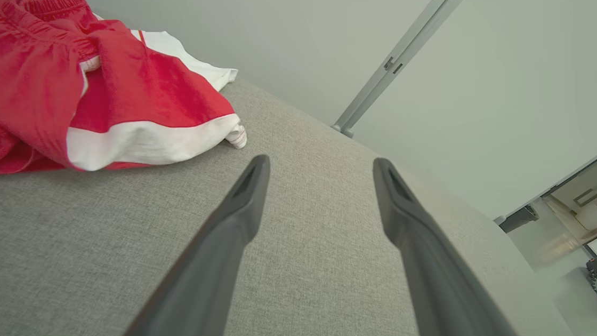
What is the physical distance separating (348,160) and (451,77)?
0.522 m

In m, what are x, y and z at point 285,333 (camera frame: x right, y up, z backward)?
(-0.009, -0.123, -0.199)

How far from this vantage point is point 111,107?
185 mm

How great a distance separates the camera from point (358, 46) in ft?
2.095

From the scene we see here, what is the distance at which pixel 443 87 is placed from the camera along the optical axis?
2.366ft

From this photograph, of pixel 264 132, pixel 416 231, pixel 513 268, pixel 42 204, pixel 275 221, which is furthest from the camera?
pixel 513 268

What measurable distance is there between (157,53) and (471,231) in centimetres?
57.5

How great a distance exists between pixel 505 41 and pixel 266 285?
834 millimetres

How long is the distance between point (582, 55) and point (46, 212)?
114.5 cm

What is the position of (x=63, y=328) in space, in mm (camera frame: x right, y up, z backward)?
(-127, -87, -143)

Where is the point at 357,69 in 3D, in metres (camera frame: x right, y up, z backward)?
(0.159, 0.266, -0.679)

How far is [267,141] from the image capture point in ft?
1.081

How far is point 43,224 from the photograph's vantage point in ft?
0.537

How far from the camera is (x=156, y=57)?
0.759ft

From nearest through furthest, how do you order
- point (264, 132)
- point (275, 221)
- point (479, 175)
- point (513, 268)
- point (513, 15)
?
point (275, 221), point (264, 132), point (513, 268), point (513, 15), point (479, 175)

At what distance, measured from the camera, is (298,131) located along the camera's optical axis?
391mm

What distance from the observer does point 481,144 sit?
0.859 metres

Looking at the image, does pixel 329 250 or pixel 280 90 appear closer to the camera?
pixel 329 250

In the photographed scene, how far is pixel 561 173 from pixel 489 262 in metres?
0.895

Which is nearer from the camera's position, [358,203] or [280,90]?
[358,203]

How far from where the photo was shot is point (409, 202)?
0.082m

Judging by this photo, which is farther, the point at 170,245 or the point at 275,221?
the point at 275,221

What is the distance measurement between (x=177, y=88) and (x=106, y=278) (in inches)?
6.10
